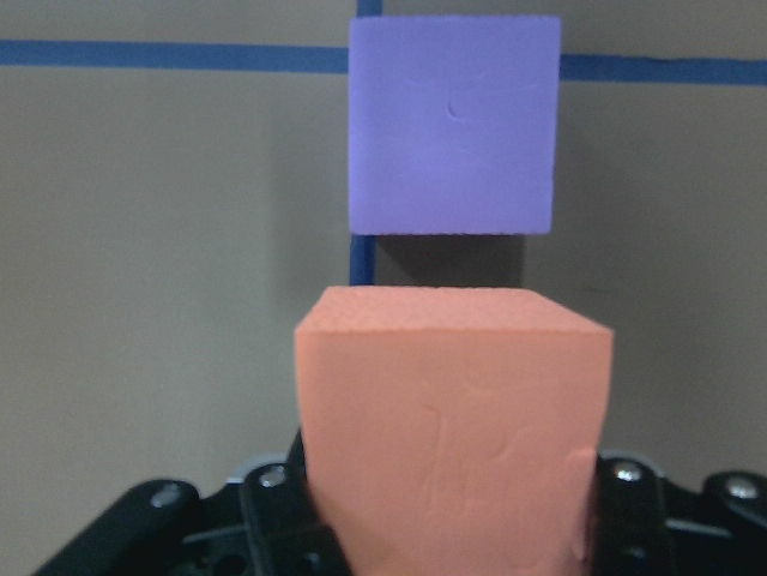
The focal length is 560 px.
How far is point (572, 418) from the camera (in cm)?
10.9
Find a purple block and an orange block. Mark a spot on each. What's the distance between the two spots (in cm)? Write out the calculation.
Purple block: at (453, 93), depth ≈ 15.9 cm
Orange block: at (453, 402), depth ≈ 10.8 cm
Difference in the image plane ≈ 7.7 cm
Depth difference = 15.9 - 10.8 = 5.1 cm
Straight-line distance = √(difference in the image plane² + depth difference²) = √(7.7² + 5.1²) = 9.2 cm
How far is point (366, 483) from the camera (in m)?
0.11
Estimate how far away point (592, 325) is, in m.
0.11
